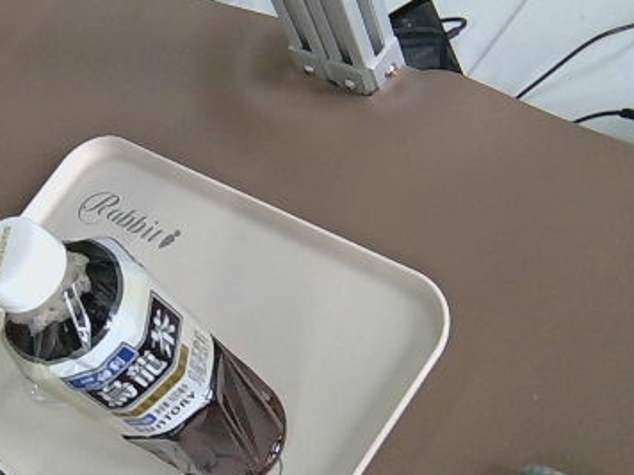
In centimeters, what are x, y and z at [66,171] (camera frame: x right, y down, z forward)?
(-17.7, -4.7, 57.5)

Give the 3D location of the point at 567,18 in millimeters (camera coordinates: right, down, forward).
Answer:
(184, -161, 653)

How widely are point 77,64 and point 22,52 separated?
0.07m

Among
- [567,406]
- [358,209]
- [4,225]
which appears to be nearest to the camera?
[4,225]

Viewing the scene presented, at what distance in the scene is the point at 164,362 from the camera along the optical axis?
33.2 centimetres

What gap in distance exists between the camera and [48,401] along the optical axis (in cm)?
49.1

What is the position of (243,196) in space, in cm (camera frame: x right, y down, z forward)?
(-4.6, -2.6, 51.7)

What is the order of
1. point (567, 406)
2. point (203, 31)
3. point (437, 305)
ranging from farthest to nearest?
point (203, 31)
point (437, 305)
point (567, 406)

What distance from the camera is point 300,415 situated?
440 mm

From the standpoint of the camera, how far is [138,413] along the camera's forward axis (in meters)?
0.34

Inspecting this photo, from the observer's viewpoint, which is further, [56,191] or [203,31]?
[203,31]

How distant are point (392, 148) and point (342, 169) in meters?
0.03

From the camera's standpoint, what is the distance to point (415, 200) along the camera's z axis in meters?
0.49

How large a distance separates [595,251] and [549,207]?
35mm

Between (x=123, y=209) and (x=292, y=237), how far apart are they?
13.0 centimetres

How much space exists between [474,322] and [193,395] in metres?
0.16

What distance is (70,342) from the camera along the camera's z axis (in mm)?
305

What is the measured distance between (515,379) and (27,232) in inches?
9.76

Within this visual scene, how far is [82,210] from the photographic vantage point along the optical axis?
56.3 centimetres

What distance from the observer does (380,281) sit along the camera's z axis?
1.529 ft

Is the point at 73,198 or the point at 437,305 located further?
the point at 73,198

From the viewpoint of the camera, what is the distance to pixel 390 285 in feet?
1.52

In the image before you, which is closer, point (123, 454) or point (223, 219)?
point (123, 454)
